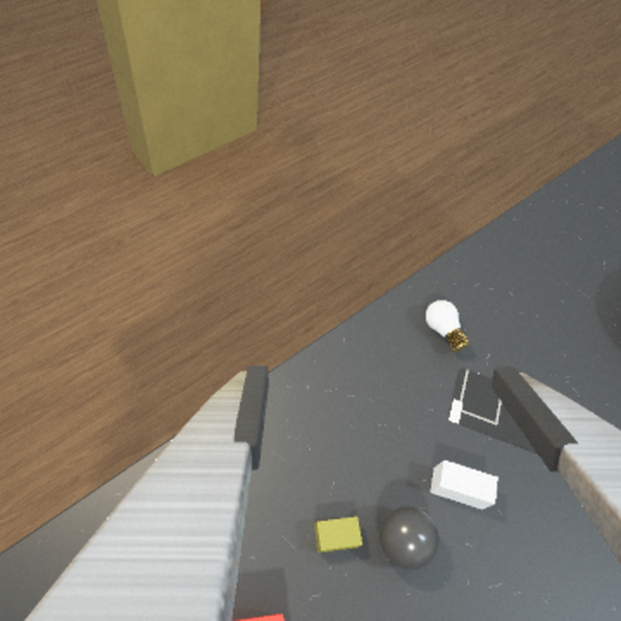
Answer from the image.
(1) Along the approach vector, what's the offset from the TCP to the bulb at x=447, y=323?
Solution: 0.31 m forward.
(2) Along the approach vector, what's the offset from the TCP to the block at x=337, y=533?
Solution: 0.17 m forward.
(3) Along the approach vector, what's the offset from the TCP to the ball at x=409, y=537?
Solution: 0.15 m forward.
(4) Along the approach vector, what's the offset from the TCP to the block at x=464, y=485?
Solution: 0.20 m forward.
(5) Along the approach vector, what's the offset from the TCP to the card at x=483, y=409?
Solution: 0.27 m forward.
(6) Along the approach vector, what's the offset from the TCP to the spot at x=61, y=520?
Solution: 0.17 m forward.
